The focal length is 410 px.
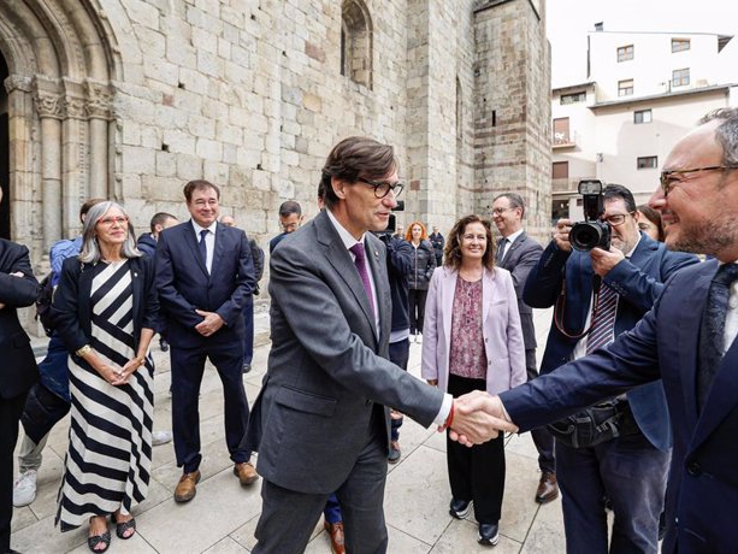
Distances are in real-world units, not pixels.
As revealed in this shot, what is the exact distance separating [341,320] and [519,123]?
15721 millimetres

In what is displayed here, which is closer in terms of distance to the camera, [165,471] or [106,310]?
[106,310]

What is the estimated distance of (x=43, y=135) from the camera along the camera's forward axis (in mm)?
5575

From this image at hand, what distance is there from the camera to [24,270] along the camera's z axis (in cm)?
230

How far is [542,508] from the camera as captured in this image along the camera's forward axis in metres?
2.66

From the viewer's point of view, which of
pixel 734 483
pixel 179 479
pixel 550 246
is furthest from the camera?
pixel 179 479

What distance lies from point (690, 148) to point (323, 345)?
4.05 ft

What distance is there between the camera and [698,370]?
3.52 feet

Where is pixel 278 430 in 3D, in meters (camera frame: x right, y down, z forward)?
(-0.34, 0.58, 1.57)

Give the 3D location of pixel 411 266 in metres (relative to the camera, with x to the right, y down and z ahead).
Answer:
(0.32, -0.08, 3.16)

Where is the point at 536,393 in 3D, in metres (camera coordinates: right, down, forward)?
(0.64, 0.44, 1.56)

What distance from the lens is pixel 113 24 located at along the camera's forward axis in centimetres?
567

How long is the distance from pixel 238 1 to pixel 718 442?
28.7ft

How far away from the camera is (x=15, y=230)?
5552mm

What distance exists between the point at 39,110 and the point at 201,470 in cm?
536

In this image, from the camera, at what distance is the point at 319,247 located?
1.58 metres

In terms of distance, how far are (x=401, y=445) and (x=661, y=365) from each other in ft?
8.58

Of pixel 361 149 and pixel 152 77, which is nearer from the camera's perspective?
pixel 361 149

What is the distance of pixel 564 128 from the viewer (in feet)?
101

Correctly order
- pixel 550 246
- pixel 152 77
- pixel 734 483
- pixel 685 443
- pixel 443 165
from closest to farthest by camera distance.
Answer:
pixel 734 483 → pixel 685 443 → pixel 550 246 → pixel 152 77 → pixel 443 165

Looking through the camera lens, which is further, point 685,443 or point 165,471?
point 165,471

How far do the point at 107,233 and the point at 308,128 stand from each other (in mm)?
7539

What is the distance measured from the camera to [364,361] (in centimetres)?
146
